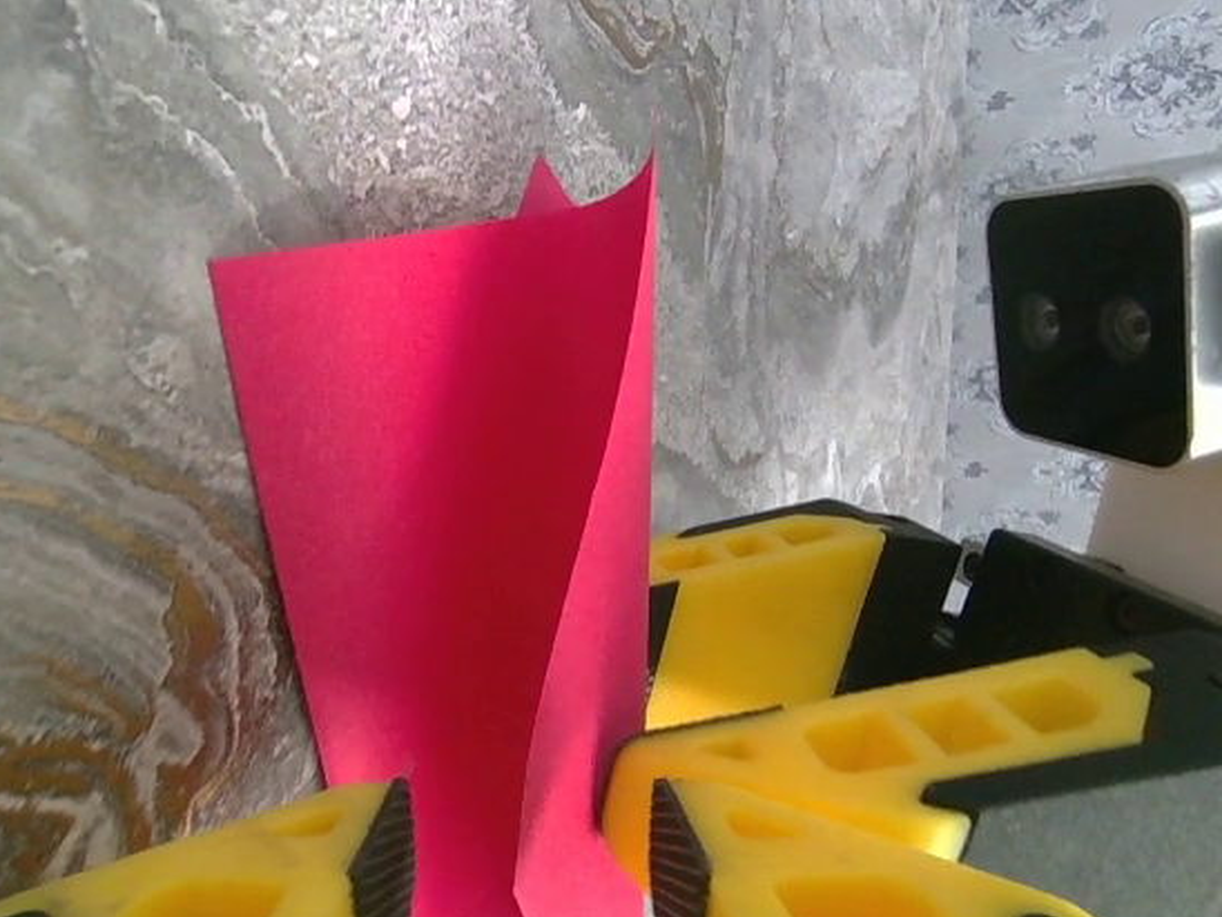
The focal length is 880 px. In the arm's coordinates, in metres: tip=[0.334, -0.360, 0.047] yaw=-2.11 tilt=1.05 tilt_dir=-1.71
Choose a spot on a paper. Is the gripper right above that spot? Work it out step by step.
Paper: pixel (442, 476)
Where the gripper would land: (344, 772)
Error right in the image: about 0.011 m
Error up in the image: about 0.036 m
Image right, in the arm's axes = (cos(yaw), sin(yaw)) = (cos(-2.11), sin(-2.11)) = (-0.513, -0.858)
Image up, in the arm's axes = (-sin(yaw), cos(yaw)) = (0.858, -0.513)
Move = error right * image right + error up * image up = 0.011 * (-0.513, -0.858) + 0.036 * (0.858, -0.513) = (0.025, -0.028) m
Goal = tip + move = (0.334, -0.360) + (0.025, -0.028) = (0.359, -0.388) m
Length of the move = sqrt(0.025^2 + (-0.028)^2) = 0.038 m
Lined up (within 0.02 m)? 0.038 >= 0.02, so no
